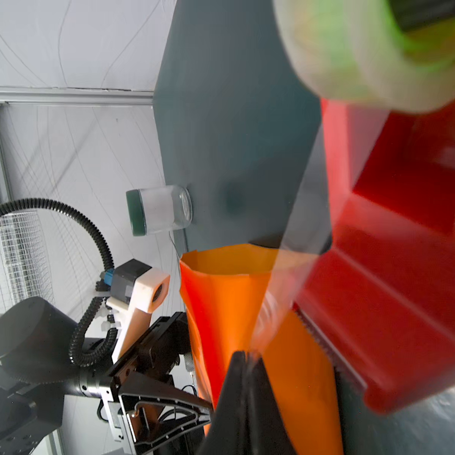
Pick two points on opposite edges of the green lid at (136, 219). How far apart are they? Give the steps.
Actual span ≈ 8.0 cm
Endpoints: (132, 190), (139, 235)
Span in the image = sqrt((139 - 132)^2 + (235 - 190)^2) = 46 px
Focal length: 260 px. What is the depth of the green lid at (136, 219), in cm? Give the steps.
Distance from the camera = focal length * actual span / span in the image = 260 * 8.0 / 46 = 45.2 cm
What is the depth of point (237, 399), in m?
0.07
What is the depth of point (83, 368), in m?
0.26
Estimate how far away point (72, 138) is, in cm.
70.3
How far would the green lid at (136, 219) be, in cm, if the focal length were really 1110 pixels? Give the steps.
Distance from the camera = focal length * actual span / span in the image = 1110 * 8.0 / 46 = 193.0 cm
